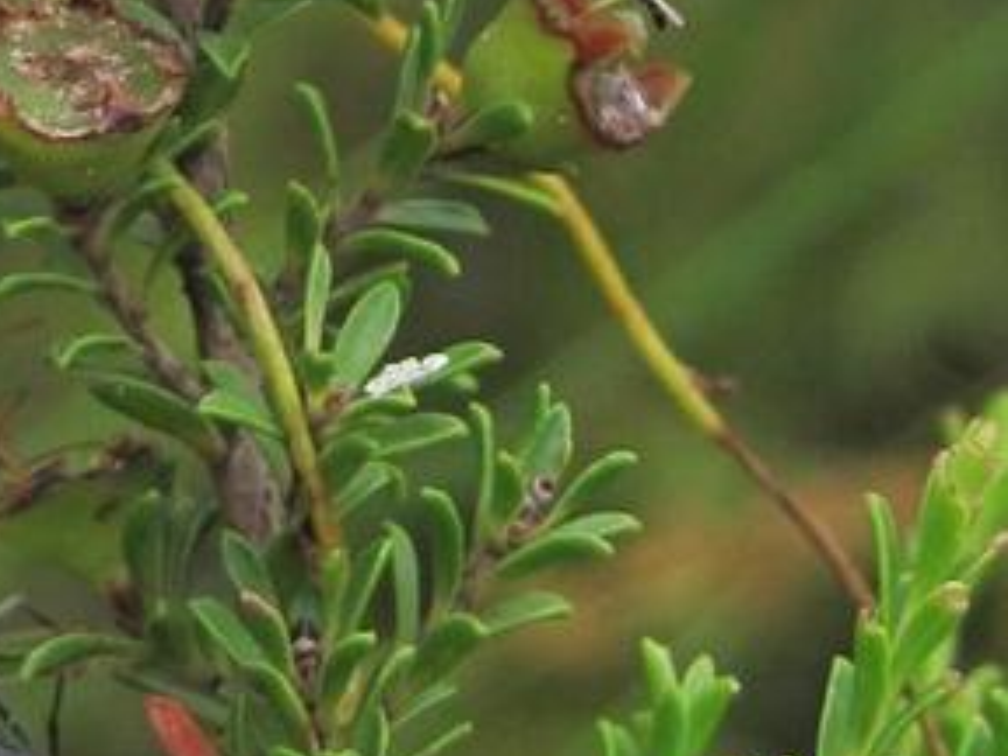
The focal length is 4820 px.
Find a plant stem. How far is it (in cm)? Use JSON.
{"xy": [656, 344], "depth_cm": 18.4}
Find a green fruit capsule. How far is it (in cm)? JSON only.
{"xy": [68, 89], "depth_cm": 14.4}
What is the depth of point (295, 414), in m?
0.15
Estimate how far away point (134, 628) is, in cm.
15.5
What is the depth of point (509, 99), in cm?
15.4
